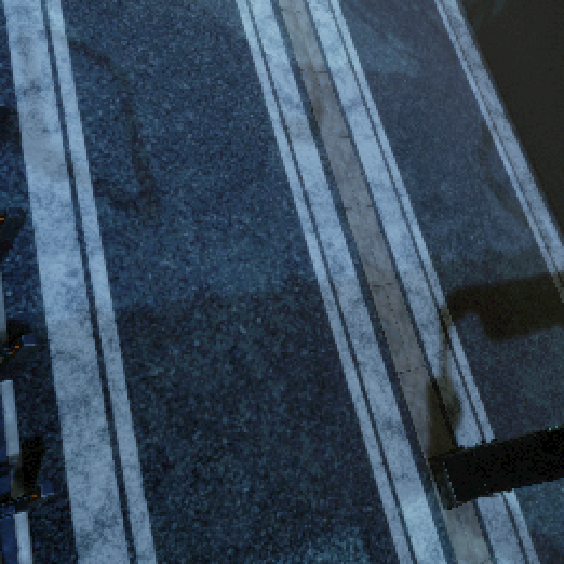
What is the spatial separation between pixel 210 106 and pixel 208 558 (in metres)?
5.62

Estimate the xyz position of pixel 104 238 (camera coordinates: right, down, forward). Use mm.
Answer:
(-2034, -575, 8519)

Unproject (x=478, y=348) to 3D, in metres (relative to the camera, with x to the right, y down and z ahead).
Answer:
(3.07, 0.99, 10.81)

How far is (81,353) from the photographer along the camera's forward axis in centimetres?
800

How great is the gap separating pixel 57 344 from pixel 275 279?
2804mm

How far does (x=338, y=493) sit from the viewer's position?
350 inches

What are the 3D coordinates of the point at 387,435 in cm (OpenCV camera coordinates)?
(143, 192, 950)

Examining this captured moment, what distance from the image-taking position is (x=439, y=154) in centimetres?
1199

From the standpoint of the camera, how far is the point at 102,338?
815cm

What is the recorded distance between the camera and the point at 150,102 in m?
9.43

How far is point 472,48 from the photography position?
542 inches

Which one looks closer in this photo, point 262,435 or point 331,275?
point 262,435

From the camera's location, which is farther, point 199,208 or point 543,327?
point 543,327

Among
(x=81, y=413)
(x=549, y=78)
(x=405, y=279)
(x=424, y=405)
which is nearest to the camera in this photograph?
(x=81, y=413)

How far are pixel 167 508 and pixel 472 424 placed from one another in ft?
14.8

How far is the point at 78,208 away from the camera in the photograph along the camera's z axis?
27.8 ft

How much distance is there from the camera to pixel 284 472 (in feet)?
28.4

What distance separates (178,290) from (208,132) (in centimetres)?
238

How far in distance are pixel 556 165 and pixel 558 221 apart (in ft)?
3.63

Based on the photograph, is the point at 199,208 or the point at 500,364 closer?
the point at 199,208

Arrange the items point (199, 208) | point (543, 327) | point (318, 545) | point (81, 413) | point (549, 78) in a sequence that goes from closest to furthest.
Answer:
point (81, 413), point (318, 545), point (199, 208), point (543, 327), point (549, 78)

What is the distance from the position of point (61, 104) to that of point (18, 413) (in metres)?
3.66

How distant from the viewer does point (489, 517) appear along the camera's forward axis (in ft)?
32.4
